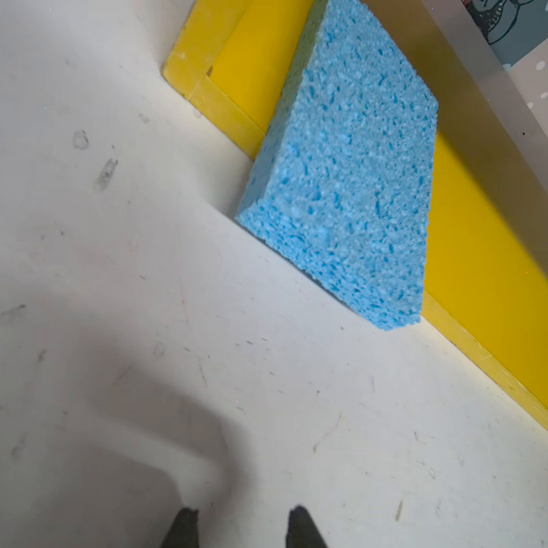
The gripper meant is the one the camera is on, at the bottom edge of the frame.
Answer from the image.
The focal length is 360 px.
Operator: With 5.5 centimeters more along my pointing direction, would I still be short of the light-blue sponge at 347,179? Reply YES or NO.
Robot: YES
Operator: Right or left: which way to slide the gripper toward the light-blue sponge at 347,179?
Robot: Right, I think.
